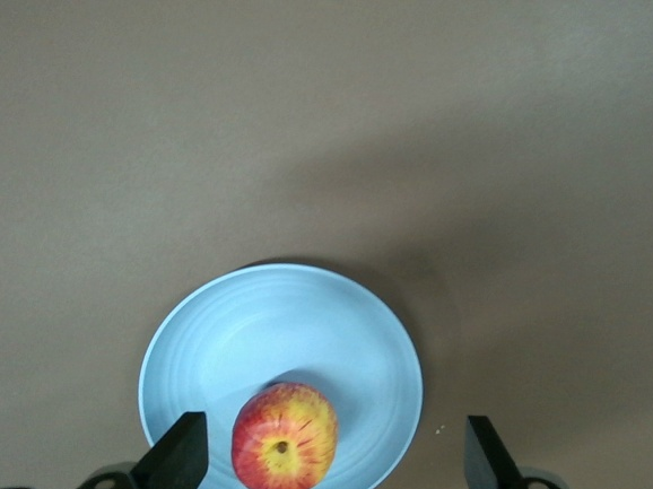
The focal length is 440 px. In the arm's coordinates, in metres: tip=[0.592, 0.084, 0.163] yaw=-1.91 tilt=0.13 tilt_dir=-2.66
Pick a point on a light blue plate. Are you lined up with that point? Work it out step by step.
Light blue plate: pixel (226, 328)
Going straight down, the gripper lands at: (330, 323)
Offset right in the image ≈ -0.075 m
Offset up in the image ≈ 0.000 m
Image right, in the arm's axes = (cos(yaw), sin(yaw)) = (cos(-1.91), sin(-1.91)) = (-0.333, -0.943)
Image up, in the arm's axes = (-sin(yaw), cos(yaw)) = (0.943, -0.333)
Move = offset right × image right + offset up × image up = -0.075 × (-0.333, -0.943) + 0.000 × (0.943, -0.333) = (0.025, 0.071) m
New position = tip + move = (0.592, 0.084) + (0.025, 0.071) = (0.617, 0.155) m
Length of the move = √(0.025² + 0.071²) = 0.075 m
Lined up (within 0.02 m)? 0.075 ≥ 0.02, so no
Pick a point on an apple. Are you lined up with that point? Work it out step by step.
Apple: pixel (285, 439)
Going straight down, the gripper lands at: (330, 323)
Offset right in the image ≈ -0.032 m
Offset up in the image ≈ -0.060 m
Image right, in the arm's axes = (cos(yaw), sin(yaw)) = (cos(-1.91), sin(-1.91)) = (-0.333, -0.943)
Image up, in the arm's axes = (-sin(yaw), cos(yaw)) = (0.943, -0.333)
Move = offset right × image right + offset up × image up = -0.032 × (-0.333, -0.943) + (-0.060) × (0.943, -0.333) = (-0.046, 0.050) m
New position = tip + move = (0.592, 0.084) + (-0.046, 0.050) = (0.546, 0.134) m
Length of the move = √((-0.046)² + 0.050²) = 0.068 m
Lined up (within 0.02 m)? 0.068 ≥ 0.02, so no
